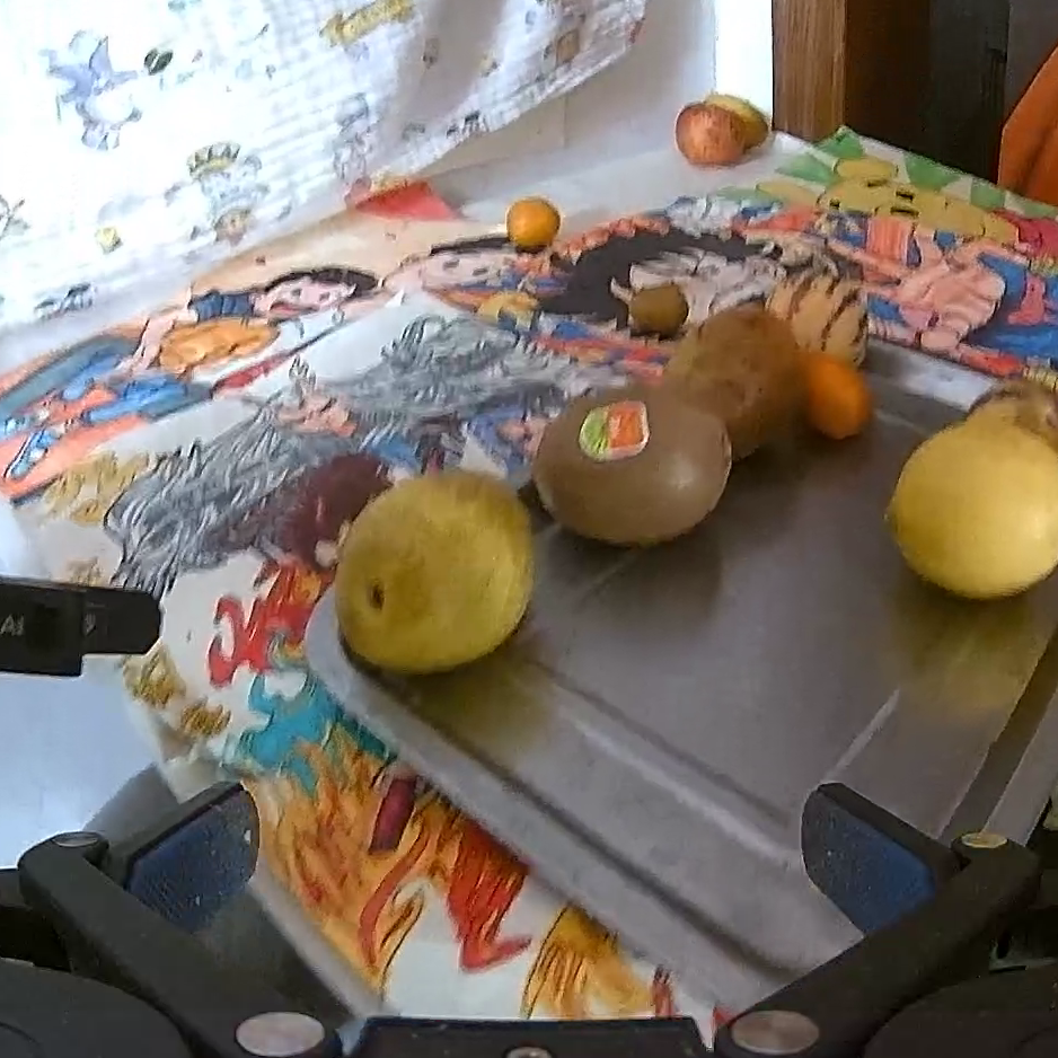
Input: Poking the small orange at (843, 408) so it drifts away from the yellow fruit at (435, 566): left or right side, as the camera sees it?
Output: left
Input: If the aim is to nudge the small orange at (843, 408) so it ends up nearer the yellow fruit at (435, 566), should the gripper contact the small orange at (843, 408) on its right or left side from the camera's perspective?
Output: right
